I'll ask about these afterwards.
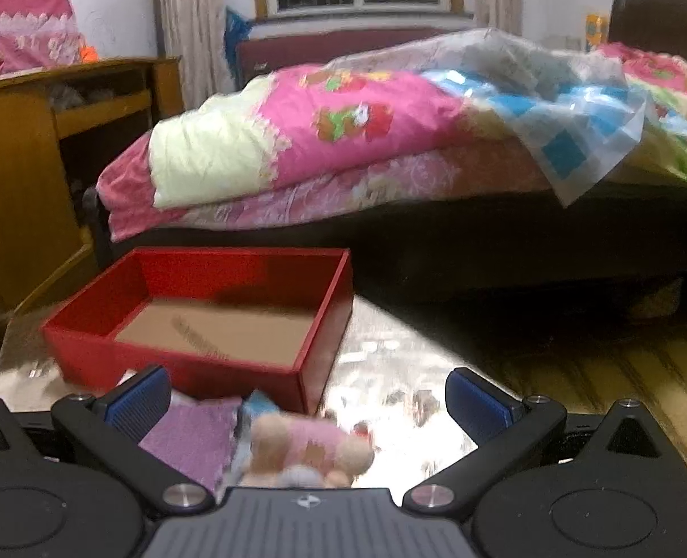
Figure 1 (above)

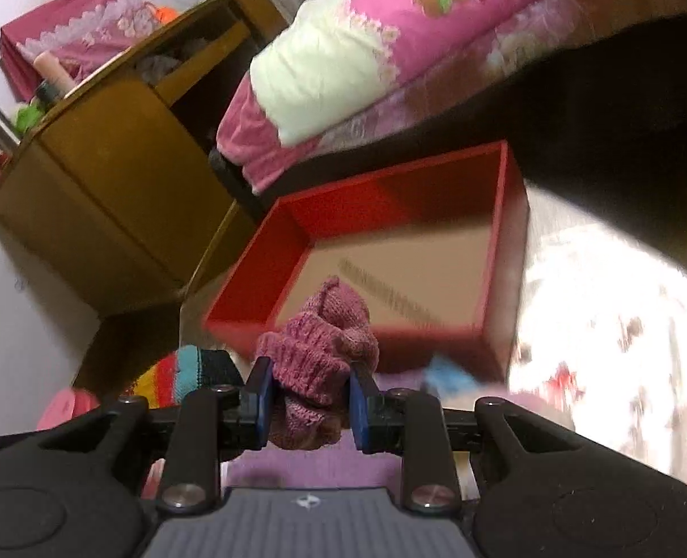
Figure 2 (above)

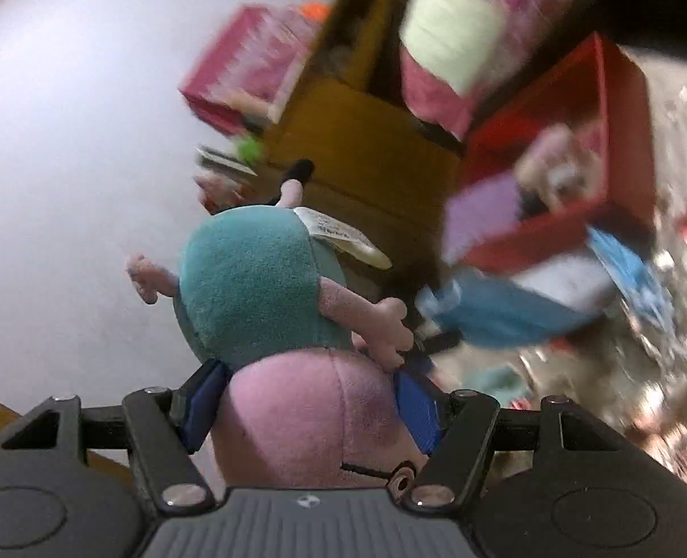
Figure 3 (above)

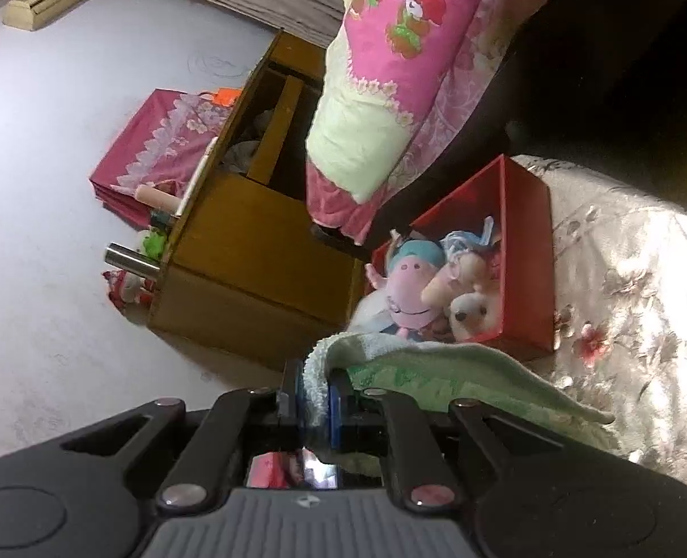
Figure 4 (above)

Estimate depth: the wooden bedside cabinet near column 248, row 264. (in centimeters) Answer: roughly 105.9cm
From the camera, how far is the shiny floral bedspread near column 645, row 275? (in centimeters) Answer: roughly 26.5cm
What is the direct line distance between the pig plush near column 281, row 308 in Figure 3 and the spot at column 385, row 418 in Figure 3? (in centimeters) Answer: roughly 4.3cm
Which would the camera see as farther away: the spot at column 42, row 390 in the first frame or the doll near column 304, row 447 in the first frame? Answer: the spot at column 42, row 390 in the first frame
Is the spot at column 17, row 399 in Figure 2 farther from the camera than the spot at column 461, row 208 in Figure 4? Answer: yes
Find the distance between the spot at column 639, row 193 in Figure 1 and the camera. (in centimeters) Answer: roughly 59.5cm
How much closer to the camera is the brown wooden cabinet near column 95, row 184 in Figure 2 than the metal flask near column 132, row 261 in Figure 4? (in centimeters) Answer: 36.3cm
